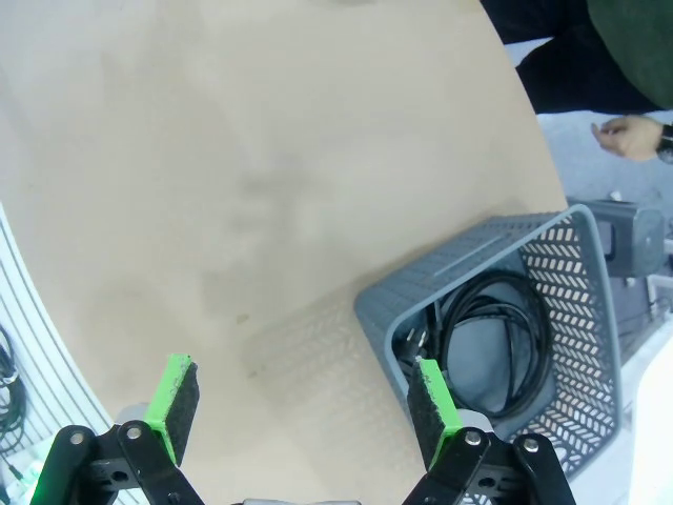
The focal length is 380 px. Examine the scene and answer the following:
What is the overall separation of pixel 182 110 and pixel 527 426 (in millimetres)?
557

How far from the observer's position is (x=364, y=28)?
348 millimetres

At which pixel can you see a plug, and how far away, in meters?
[413, 338], 0.376 meters

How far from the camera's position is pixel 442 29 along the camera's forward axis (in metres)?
0.365

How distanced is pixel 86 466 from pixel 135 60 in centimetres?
36.9

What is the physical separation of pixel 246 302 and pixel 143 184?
0.151 m

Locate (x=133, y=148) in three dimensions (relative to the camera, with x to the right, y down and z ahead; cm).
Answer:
(-19.4, -10.7, 31.7)

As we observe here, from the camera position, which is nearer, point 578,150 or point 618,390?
point 618,390

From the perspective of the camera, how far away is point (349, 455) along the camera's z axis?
399mm

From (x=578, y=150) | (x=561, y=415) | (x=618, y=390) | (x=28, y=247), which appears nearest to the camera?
(x=28, y=247)

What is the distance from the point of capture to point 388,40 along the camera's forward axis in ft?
1.164

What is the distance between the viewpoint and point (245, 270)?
0.353 metres

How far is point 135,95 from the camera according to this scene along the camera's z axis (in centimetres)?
31.1

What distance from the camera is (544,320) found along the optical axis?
0.403 meters

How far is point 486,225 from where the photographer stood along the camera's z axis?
377mm

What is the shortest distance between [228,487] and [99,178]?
1.186 feet

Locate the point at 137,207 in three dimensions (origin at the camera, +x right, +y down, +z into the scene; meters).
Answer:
(-0.188, -0.051, 0.325)

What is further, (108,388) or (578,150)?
(578,150)

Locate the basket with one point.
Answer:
(420, 287)

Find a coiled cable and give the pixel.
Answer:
[495, 336]
